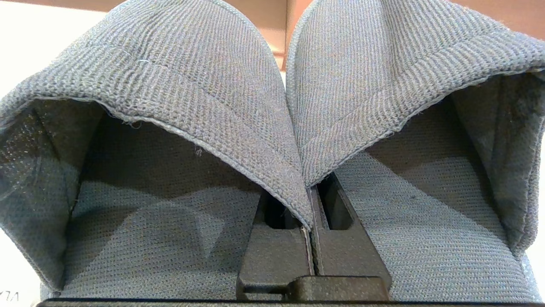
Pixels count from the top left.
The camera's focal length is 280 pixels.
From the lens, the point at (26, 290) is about 355 mm away.
